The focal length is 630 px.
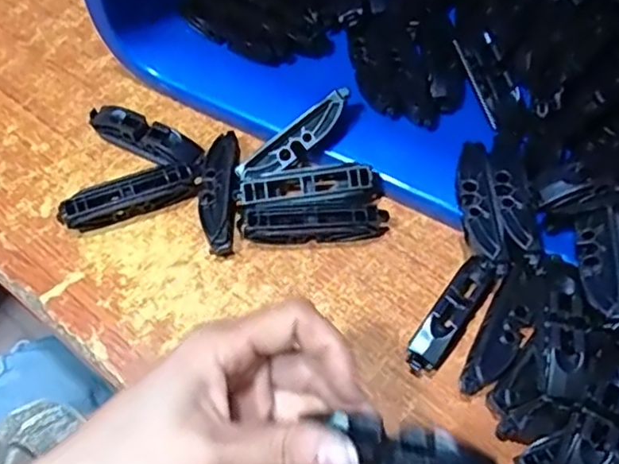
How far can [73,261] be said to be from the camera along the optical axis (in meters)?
0.353

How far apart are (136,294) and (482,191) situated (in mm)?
197

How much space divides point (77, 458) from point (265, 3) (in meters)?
0.310

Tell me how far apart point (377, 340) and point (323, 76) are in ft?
0.586

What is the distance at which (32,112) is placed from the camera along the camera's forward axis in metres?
0.407

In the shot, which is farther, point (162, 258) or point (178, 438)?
point (162, 258)

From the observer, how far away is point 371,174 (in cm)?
36.0

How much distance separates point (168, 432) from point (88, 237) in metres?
0.179

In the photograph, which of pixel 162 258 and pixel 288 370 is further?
pixel 162 258

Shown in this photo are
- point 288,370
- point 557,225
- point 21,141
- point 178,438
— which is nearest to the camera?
point 178,438

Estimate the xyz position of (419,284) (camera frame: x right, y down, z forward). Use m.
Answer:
(0.061, 0.029, 0.354)

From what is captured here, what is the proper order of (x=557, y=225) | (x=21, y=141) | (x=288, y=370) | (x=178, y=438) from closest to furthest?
(x=178, y=438)
(x=288, y=370)
(x=557, y=225)
(x=21, y=141)

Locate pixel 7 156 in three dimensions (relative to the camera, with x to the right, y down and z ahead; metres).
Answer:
(-0.188, -0.047, 0.389)

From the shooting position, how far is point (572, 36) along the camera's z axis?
0.362 m

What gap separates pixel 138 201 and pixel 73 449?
0.552 ft

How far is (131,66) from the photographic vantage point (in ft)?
1.330

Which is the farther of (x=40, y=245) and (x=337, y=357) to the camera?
(x=40, y=245)

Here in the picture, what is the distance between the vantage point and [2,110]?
1.335ft

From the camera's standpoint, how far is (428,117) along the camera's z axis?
0.376m

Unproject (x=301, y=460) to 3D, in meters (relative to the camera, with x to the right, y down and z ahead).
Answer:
(-0.003, 0.080, 0.220)

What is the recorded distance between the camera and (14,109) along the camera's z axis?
1.338ft

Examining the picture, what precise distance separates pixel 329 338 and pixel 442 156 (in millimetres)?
189

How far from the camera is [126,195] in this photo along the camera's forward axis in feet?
1.182
